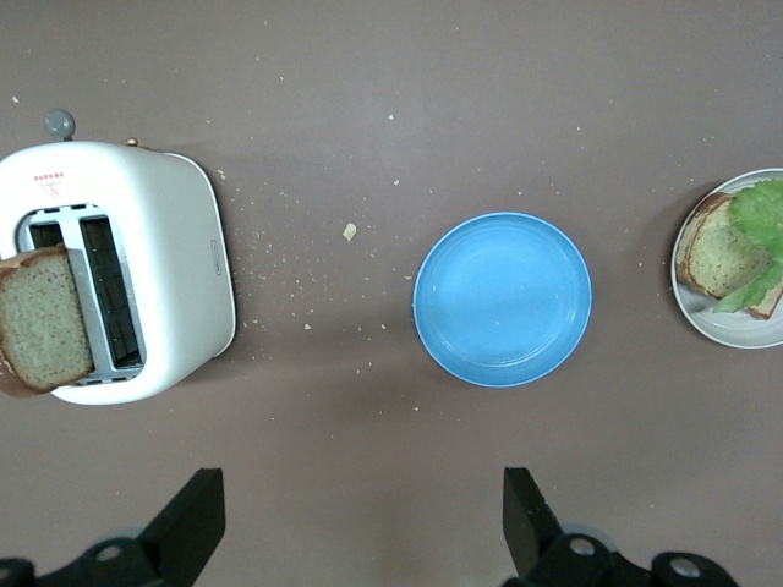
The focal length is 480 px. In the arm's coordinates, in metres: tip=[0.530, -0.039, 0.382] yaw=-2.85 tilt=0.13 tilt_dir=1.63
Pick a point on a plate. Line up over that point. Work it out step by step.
Plate: pixel (502, 292)
Going straight down, the gripper lands at: (396, 280)
Error right in the picture ≈ 0.120 m
Error up in the picture ≈ -0.016 m
Picture right, in the arm's axes = (cos(yaw), sin(yaw)) = (cos(-2.85), sin(-2.85)) = (-0.958, -0.287)
Picture up, in the arm's axes = (-sin(yaw), cos(yaw)) = (0.287, -0.958)
Move = error right × picture right + error up × picture up = 0.120 × (-0.958, -0.287) + (-0.016) × (0.287, -0.958) = (-0.120, -0.019) m
Goal = tip + move = (0.530, -0.039) + (-0.120, -0.019) = (0.410, -0.058) m
Length of the move = √((-0.120)² + (-0.019)²) = 0.121 m
Already lined up (within 0.02 m)? 0.121 ≥ 0.02, so no
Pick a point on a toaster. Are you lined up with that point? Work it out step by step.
Toaster: pixel (131, 210)
Going straight down, the gripper lands at: (396, 280)
Error right in the picture ≈ -0.205 m
Error up in the picture ≈ 0.089 m
Picture right, in the arm's axes = (cos(yaw), sin(yaw)) = (cos(-2.85), sin(-2.85)) = (-0.958, -0.287)
Picture up, in the arm's axes = (-sin(yaw), cos(yaw)) = (0.287, -0.958)
Move = error right × picture right + error up × picture up = -0.205 × (-0.958, -0.287) + 0.089 × (0.287, -0.958) = (0.222, -0.026) m
Goal = tip + move = (0.530, -0.039) + (0.222, -0.026) = (0.752, -0.065) m
Length of the move = √(0.222² + (-0.026)²) = 0.224 m
Lined up (within 0.02 m)? 0.224 ≥ 0.02, so no
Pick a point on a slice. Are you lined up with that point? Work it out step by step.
Slice: pixel (44, 347)
Going straight down, the gripper lands at: (396, 280)
Error right in the picture ≈ -0.264 m
Error up in the picture ≈ -0.011 m
Picture right, in the arm's axes = (cos(yaw), sin(yaw)) = (cos(-2.85), sin(-2.85)) = (-0.958, -0.287)
Picture up, in the arm's axes = (-sin(yaw), cos(yaw)) = (0.287, -0.958)
Move = error right × picture right + error up × picture up = -0.264 × (-0.958, -0.287) + (-0.011) × (0.287, -0.958) = (0.250, 0.086) m
Goal = tip + move = (0.530, -0.039) + (0.250, 0.086) = (0.780, 0.047) m
Length of the move = √(0.250² + 0.086²) = 0.264 m
Lined up (within 0.02 m)? 0.264 ≥ 0.02, so no
